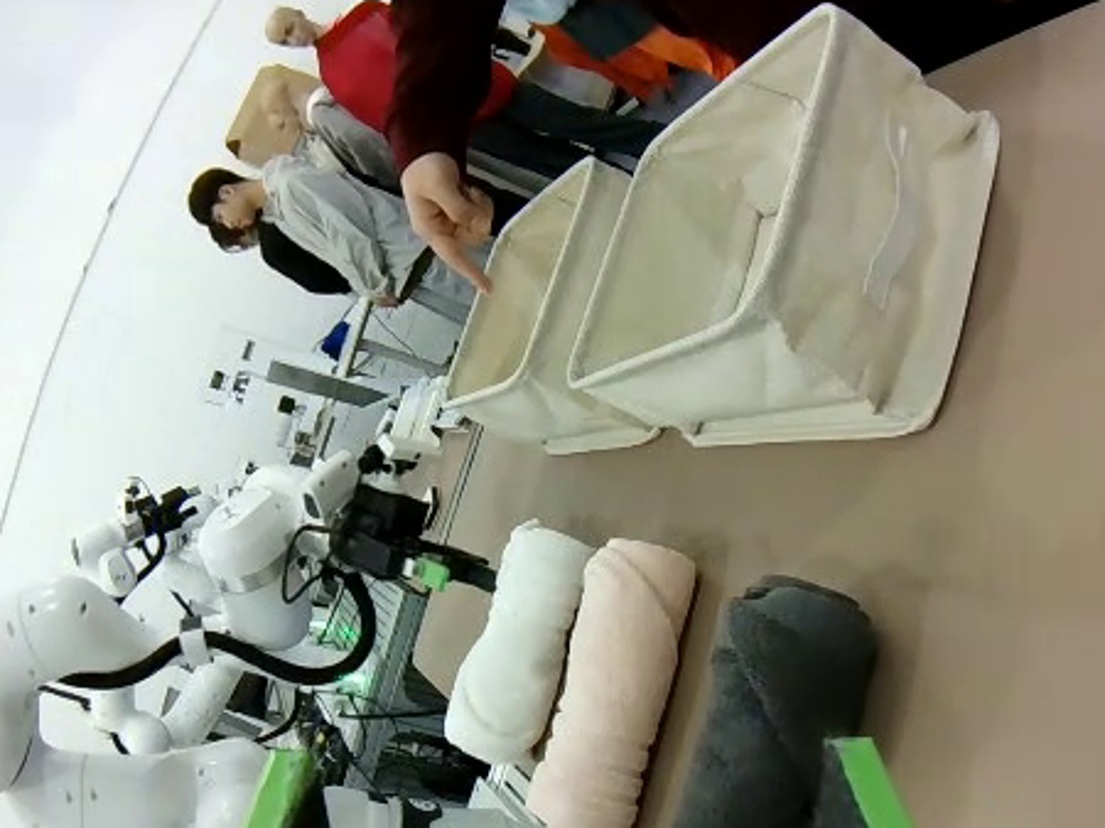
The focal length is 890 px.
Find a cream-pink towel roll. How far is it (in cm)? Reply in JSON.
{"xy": [585, 785], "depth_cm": 58.7}
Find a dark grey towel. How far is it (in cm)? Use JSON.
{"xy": [794, 654], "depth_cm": 41.9}
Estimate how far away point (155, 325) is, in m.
4.210
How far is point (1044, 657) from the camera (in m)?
0.355
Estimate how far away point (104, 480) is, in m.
4.201
